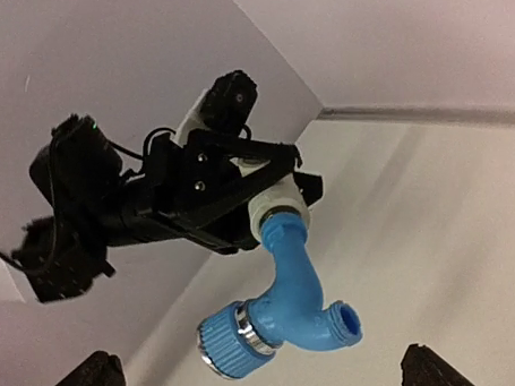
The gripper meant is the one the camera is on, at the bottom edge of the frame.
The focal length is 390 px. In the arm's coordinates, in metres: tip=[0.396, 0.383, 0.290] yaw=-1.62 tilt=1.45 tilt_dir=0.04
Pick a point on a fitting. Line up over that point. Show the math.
Fitting: at (239, 339)
Spot straight below the gripper: below the picture
Gap right in the picture ≈ -0.050 m
Gap up in the picture ≈ 0.052 m
Picture right, in the arm's axes = (cos(yaw), sin(yaw)) = (cos(-1.62), sin(-1.62)) = (-0.049, -0.999)
Picture up, in the arm's axes = (-sin(yaw), cos(yaw)) = (0.999, -0.049)
Move = gap right × picture right + gap up × picture up = -0.050 × (-0.049, -0.999) + 0.052 × (0.999, -0.049) = (0.054, 0.047) m
New position = tip + move = (0.396, 0.383) + (0.054, 0.047) = (0.450, 0.430) m
Length of the move = √(0.054² + 0.047²) = 0.072 m
Lined up to begin with (within 0.02 m)? 0.072 ≥ 0.02, so no
